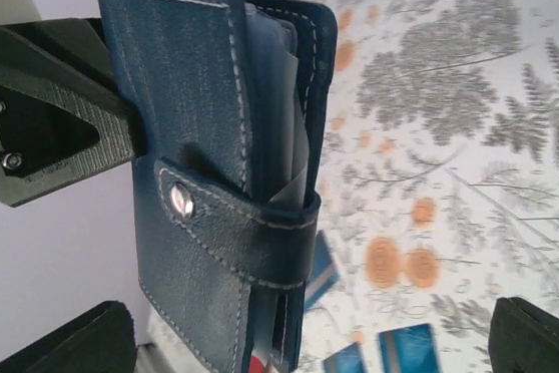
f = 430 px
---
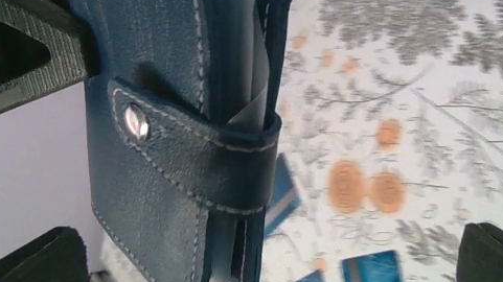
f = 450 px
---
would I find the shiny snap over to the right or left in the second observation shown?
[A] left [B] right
A
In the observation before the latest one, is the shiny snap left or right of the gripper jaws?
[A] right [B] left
B
